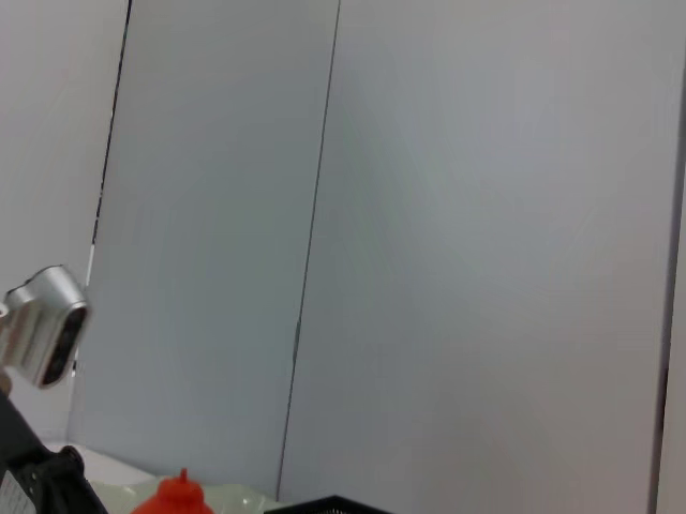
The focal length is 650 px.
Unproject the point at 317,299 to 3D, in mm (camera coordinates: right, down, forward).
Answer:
(-39, 49, 774)

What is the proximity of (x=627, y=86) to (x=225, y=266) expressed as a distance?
0.522 metres

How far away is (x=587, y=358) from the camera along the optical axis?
60.2 cm

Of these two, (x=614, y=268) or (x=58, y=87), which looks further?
(x=58, y=87)

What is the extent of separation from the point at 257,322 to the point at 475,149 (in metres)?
0.342

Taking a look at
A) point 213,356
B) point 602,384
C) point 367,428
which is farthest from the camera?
point 213,356

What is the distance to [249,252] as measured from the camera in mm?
846

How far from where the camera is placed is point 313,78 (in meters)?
0.833

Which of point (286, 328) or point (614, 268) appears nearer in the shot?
point (614, 268)

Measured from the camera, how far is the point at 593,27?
25.37 inches

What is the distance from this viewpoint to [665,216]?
0.585 meters

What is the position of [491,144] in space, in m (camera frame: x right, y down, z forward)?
(0.149, -0.121, 0.686)

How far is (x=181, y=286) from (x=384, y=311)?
326mm

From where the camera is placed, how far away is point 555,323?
24.47 inches

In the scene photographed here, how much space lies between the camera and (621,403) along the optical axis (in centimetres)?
58.0

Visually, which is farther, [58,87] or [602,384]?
[58,87]

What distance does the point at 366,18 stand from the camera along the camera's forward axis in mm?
799

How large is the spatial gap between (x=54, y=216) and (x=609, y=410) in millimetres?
786

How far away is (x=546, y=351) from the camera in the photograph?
24.50 inches

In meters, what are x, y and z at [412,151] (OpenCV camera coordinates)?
(0.070, -0.122, 0.737)

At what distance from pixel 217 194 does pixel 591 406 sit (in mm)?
550

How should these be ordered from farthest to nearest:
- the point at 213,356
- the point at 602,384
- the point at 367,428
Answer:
the point at 213,356 → the point at 367,428 → the point at 602,384

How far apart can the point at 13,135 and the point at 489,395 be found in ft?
2.379
